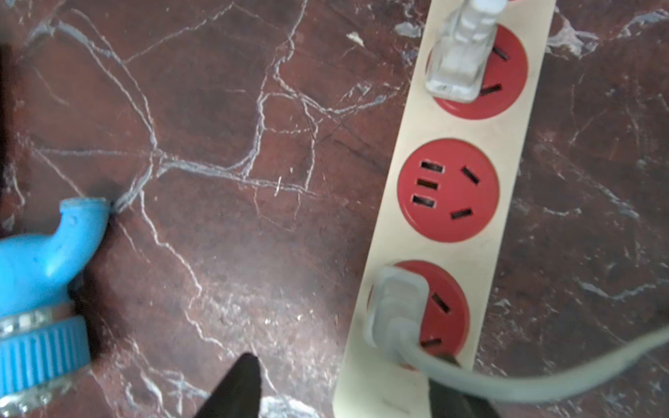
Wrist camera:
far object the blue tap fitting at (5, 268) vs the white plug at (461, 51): blue tap fitting
